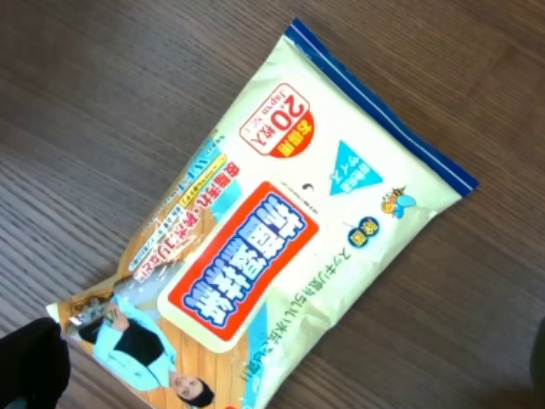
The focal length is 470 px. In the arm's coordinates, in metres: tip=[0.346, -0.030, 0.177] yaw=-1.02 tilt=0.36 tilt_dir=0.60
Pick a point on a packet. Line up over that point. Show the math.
Packet: at (310, 187)
Spot straight below the gripper: (302, 212)
Offset right in the picture ≈ 0.005 m
Offset up in the picture ≈ 0.013 m
Picture right, in the arm's axes = (cos(yaw), sin(yaw)) = (cos(-1.02), sin(-1.02)) = (0.523, -0.852)
Picture up, in the arm's axes = (-sin(yaw), cos(yaw)) = (0.852, 0.523)
Move = offset right × picture right + offset up × picture up = 0.005 × (0.523, -0.852) + 0.013 × (0.852, 0.523) = (0.014, 0.003) m
Goal = tip + move = (0.346, -0.030) + (0.014, 0.003) = (0.360, -0.027) m
Distance to move = √(0.014² + 0.003²) = 0.014 m
Already lined up (within 0.02 m)? 0.014 < 0.02, so yes
